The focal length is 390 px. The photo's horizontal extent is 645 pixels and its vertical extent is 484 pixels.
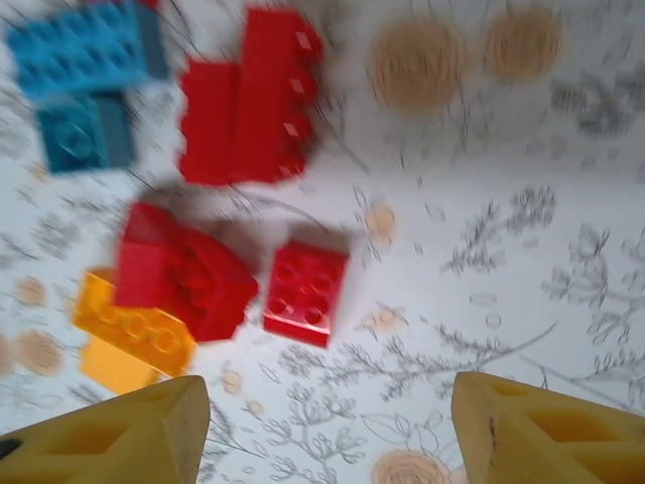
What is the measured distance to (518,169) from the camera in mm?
163

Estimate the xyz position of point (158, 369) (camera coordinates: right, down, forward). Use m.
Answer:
(-0.081, 0.062, 0.189)

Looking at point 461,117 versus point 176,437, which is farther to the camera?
point 461,117

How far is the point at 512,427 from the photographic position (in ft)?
0.216

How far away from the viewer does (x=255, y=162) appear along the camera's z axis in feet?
0.492

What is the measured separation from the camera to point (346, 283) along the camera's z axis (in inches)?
7.35

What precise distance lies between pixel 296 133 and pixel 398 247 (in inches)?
2.67

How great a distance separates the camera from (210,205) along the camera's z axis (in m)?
0.191

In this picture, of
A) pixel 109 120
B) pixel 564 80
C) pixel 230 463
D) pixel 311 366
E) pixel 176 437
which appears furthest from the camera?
pixel 230 463

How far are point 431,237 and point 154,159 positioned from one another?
0.449 ft

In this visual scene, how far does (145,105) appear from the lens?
0.186m

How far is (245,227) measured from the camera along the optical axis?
0.623 ft

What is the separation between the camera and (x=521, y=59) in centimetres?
15.4

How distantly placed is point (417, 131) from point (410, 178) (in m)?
0.020

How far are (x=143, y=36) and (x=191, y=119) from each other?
0.049 meters

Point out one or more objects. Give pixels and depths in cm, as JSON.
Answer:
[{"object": "four-stud red brick", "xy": [305, 290], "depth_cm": 17.4}]

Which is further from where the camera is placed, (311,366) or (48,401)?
(48,401)

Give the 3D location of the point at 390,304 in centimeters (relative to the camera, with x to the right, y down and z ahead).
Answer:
(3.1, 2.9, 18.5)
